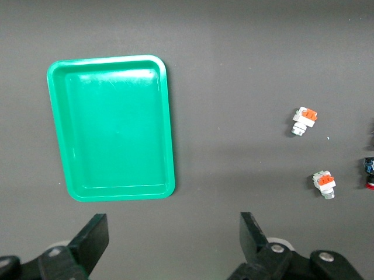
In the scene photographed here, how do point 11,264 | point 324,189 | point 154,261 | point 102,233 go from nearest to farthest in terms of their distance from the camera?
point 11,264
point 102,233
point 324,189
point 154,261

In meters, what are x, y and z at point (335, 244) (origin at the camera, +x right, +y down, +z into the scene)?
(0.390, 0.270, 0.595)

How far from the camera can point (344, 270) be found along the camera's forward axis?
8.9 cm

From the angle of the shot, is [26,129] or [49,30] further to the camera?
[26,129]

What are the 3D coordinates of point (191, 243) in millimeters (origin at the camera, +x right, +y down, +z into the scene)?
(7, 271, 603)

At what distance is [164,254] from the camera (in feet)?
2.009

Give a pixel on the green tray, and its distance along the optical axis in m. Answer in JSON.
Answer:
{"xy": [167, 126], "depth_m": 0.509}

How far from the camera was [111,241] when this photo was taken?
608mm

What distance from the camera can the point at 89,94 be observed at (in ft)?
1.725

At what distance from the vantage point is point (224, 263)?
2.014ft

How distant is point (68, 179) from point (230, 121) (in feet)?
1.354

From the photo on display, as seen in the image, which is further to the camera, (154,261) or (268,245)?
(154,261)

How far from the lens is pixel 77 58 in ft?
1.671

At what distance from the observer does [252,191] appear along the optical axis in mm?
569

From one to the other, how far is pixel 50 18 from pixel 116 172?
14.79 inches

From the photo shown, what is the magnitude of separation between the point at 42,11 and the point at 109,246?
592 millimetres

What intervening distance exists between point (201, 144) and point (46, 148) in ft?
1.255

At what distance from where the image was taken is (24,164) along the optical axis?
1.856ft
